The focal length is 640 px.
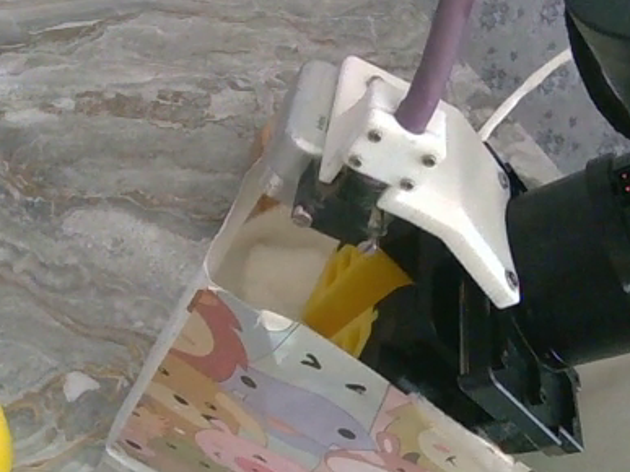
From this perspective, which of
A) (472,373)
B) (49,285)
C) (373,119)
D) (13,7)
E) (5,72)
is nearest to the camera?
(373,119)

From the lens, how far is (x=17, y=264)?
1.428 feet

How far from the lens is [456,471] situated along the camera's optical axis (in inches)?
8.29

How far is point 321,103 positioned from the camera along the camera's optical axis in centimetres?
16.8

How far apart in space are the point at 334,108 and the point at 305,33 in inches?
22.02

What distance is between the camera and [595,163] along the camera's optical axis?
0.193 m

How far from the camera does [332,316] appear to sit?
0.241 metres

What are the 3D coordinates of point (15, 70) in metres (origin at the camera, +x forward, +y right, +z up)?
(0.515, -0.246, 0.136)

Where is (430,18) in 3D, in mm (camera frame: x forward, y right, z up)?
(898, 166, 312)

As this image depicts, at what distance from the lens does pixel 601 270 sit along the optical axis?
0.579 ft

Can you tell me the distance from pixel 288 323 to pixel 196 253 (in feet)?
1.065

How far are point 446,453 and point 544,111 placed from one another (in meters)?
0.706

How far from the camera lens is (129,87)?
554mm

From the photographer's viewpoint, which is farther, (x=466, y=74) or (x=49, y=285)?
(x=466, y=74)

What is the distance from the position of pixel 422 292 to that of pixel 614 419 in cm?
18.1

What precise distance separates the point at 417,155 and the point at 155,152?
411 mm

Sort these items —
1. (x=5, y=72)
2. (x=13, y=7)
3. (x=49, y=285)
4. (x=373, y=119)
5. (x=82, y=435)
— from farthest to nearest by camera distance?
1. (x=13, y=7)
2. (x=5, y=72)
3. (x=49, y=285)
4. (x=82, y=435)
5. (x=373, y=119)

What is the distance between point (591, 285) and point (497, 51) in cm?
73.2

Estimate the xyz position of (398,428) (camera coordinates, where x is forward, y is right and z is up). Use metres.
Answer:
(0.205, 0.026, -0.060)

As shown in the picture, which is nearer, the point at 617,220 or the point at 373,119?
the point at 373,119

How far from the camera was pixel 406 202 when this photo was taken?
0.161m

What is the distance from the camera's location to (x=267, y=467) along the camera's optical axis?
0.877 ft

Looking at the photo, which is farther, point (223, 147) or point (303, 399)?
point (223, 147)
